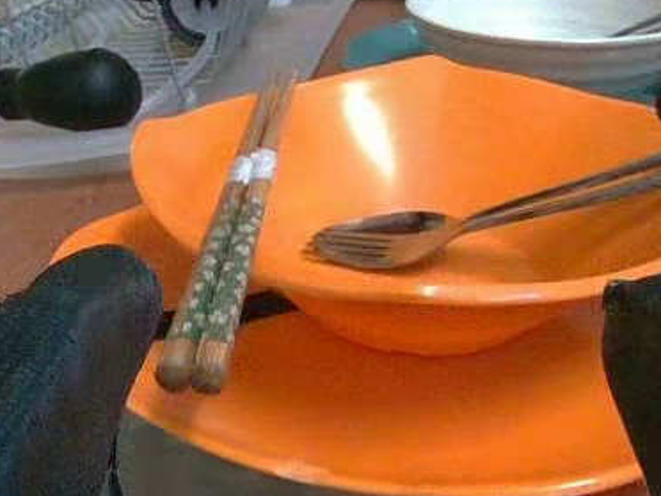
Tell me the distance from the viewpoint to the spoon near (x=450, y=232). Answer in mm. 261mm.
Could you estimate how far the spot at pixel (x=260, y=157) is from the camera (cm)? 21.9cm.
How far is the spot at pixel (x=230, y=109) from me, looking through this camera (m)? 0.289m.
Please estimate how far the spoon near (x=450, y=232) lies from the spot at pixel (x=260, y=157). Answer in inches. 3.1in.
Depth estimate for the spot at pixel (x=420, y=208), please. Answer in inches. 12.0in.
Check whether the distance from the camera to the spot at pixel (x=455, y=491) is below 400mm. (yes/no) Yes.
